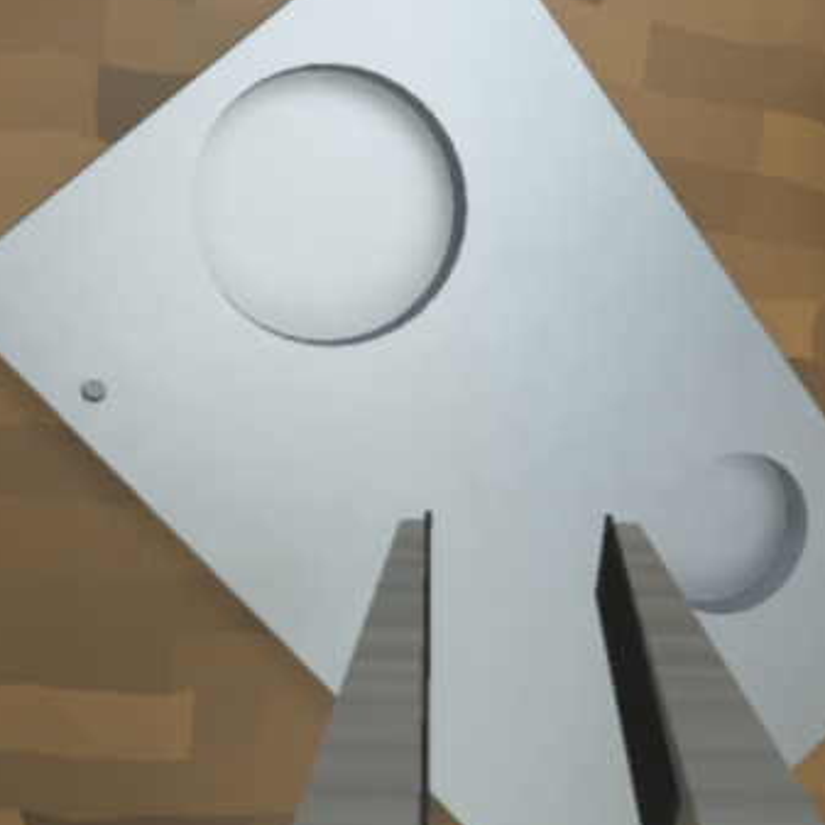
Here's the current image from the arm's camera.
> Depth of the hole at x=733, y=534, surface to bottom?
0.007 m
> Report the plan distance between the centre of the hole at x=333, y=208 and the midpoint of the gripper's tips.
0.040 m
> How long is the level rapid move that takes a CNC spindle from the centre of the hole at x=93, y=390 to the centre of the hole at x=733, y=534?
0.127 m
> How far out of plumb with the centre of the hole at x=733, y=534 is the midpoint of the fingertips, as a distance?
0.076 m
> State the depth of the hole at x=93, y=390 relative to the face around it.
0.005 m
